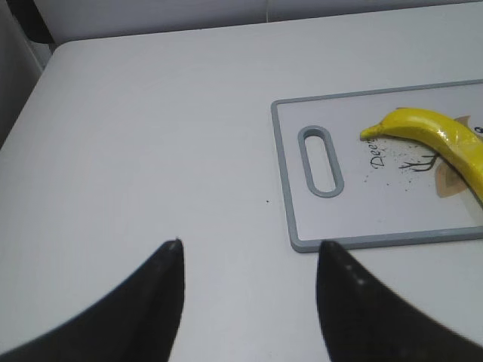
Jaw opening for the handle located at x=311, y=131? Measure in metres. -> Around 0.040m across.
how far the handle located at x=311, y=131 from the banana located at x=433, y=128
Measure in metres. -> Looks like 0.137m.
